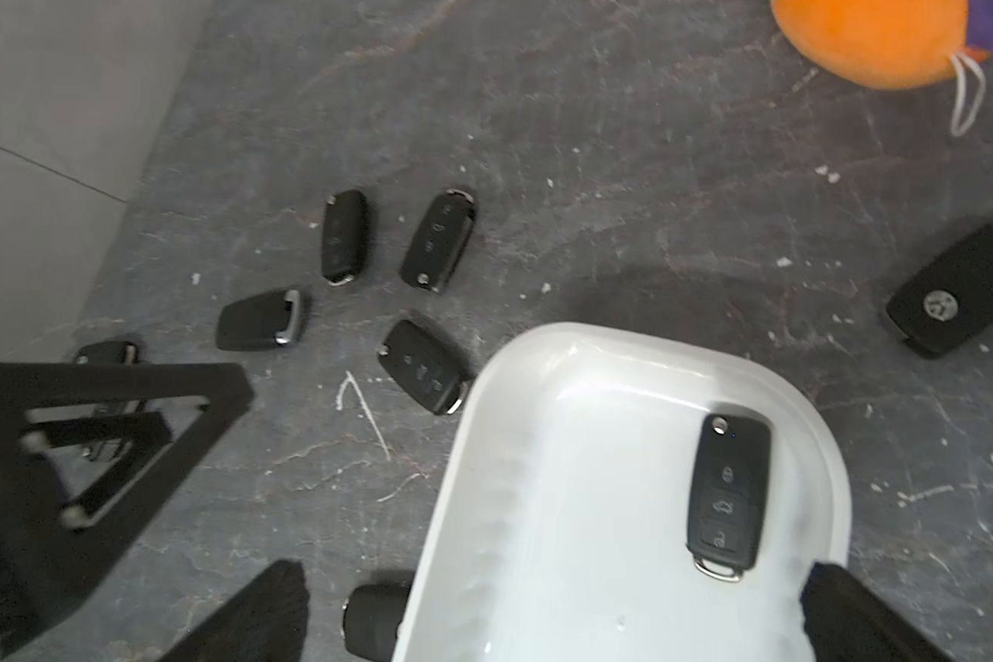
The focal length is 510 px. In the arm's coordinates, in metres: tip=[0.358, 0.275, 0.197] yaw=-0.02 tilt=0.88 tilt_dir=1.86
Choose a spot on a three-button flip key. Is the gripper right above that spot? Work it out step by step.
Three-button flip key: at (735, 448)
Where the gripper would land: (686, 534)
Offset right in the picture ≈ 0.025 m
Offset up in the picture ≈ 0.036 m
Picture right, in the arm's axes = (cos(yaw), sin(yaw)) = (cos(-0.02), sin(-0.02)) = (1.000, -0.020)
Picture up, in the arm's axes = (-sin(yaw), cos(yaw)) = (0.020, 1.000)
Move = offset right * picture right + offset up * picture up = 0.025 * (1.000, -0.020) + 0.036 * (0.020, 1.000) = (0.026, 0.035) m
Target = tip + move = (0.358, 0.275) + (0.026, 0.035) = (0.384, 0.310) m
Distance to move = sqrt(0.026^2 + 0.035^2) = 0.044 m
Lined up (within 0.02 m)? 0.044 >= 0.02, so no
